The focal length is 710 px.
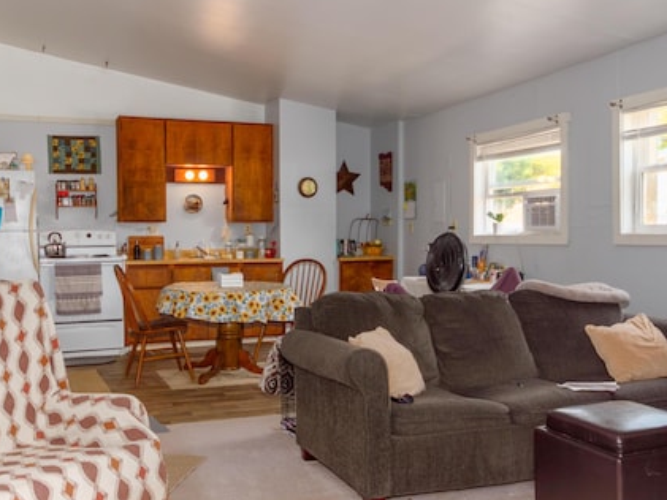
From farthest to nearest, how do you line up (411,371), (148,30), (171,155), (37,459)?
(171,155) > (148,30) > (411,371) > (37,459)

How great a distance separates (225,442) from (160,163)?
4210mm

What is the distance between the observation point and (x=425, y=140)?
7807 mm

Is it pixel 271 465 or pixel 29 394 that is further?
pixel 271 465

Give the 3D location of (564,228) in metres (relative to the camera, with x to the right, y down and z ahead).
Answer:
(1.84, -0.17, 5.70)

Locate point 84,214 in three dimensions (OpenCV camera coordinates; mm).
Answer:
(-2702, -387, 7627)

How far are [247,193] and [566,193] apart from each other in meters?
3.56

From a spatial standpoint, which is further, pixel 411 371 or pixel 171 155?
pixel 171 155

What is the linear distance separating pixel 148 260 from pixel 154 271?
16 cm

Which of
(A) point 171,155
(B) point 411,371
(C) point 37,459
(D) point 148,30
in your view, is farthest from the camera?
(A) point 171,155

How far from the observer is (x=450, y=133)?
7309 mm

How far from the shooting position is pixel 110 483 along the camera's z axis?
2244mm

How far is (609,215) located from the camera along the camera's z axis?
5270 millimetres

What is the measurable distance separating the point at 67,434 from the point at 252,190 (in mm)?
5456

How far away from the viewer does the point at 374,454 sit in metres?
2.96

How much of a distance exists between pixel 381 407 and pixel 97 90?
596 centimetres

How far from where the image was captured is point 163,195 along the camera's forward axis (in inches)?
297

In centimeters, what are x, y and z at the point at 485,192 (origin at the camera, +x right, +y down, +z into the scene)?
(146, -56, 688)

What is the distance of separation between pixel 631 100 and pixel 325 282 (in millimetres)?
3642

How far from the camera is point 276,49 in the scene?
603cm

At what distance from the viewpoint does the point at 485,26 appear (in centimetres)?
488

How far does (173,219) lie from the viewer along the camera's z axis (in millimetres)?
7955
